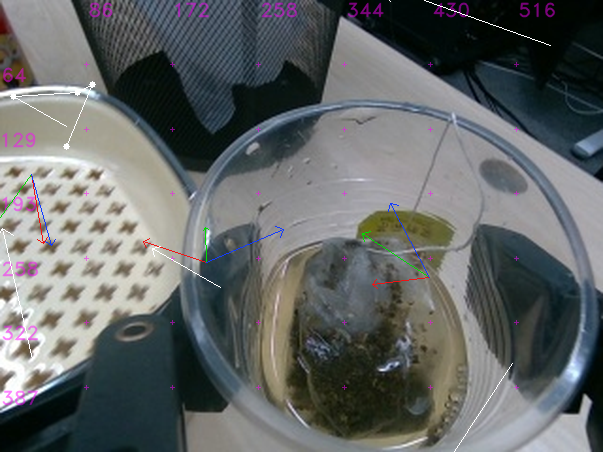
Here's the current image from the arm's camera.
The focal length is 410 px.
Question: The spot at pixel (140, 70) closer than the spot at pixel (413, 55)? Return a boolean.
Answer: True

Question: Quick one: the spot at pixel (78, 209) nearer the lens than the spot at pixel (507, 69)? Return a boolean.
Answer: True

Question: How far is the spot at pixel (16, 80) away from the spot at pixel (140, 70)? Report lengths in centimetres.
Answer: About 9.7 cm

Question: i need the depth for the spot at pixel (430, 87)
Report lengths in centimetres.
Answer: About 47.5 cm

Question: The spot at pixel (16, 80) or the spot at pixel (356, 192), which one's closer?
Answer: The spot at pixel (356, 192)

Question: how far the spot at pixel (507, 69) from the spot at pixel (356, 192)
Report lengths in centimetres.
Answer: About 212.3 cm

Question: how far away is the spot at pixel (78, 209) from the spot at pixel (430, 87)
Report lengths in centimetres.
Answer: About 41.6 cm

